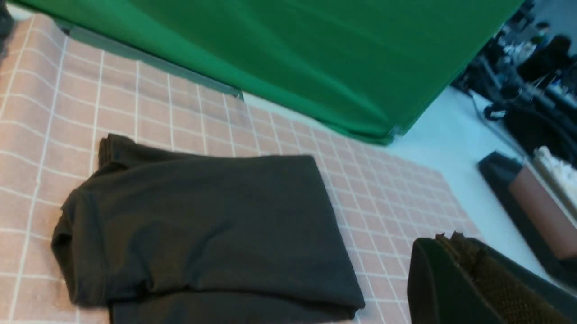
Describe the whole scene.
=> A dark, partly folded piece of fabric lies on a flat surface with a pale grid pattern. A large green panel-like shape runs along the top, and blurry dark items sit off to the right. Part of a dark gripper shows in the bottom right corner.
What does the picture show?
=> A dark folded cloth on a grid-patterned surface, with a green shape behind it and a gripper at the edge.
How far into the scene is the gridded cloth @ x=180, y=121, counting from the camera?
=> 56.8 centimeters
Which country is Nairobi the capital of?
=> Kenya
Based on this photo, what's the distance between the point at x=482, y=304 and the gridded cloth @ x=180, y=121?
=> 52.7 centimeters
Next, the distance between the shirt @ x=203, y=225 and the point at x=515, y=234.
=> 91.1 centimeters
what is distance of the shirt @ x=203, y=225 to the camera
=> 45.5 centimeters
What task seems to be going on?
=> Folding a dark cloth
